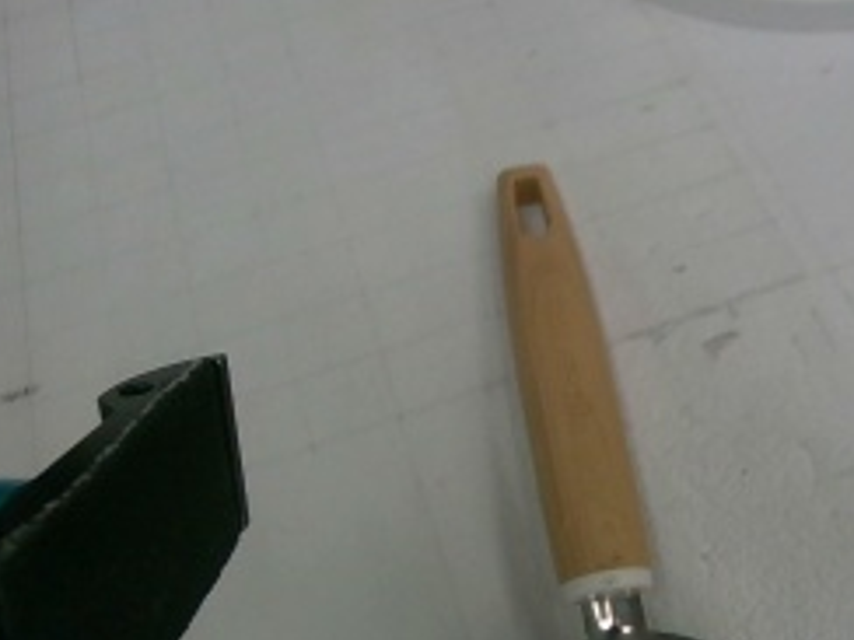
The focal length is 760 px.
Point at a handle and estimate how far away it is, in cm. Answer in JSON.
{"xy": [565, 382], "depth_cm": 18.4}
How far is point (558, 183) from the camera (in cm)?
23.0
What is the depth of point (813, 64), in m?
0.246
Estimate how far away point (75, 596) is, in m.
0.063
